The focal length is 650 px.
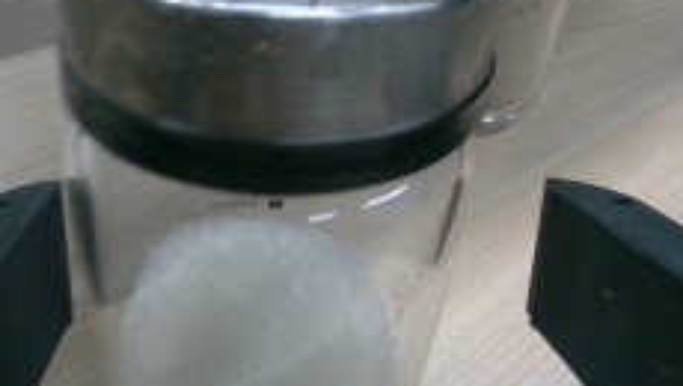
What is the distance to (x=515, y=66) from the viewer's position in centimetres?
32.1

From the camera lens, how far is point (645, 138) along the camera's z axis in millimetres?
335

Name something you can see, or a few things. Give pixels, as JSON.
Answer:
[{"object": "metal lid", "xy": [259, 60]}]

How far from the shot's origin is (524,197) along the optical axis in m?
0.28

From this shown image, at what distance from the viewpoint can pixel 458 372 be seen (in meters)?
0.21

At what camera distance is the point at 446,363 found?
0.682 feet

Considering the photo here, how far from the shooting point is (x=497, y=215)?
0.891ft

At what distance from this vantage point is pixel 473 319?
224 millimetres

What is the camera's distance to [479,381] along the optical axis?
20.4cm
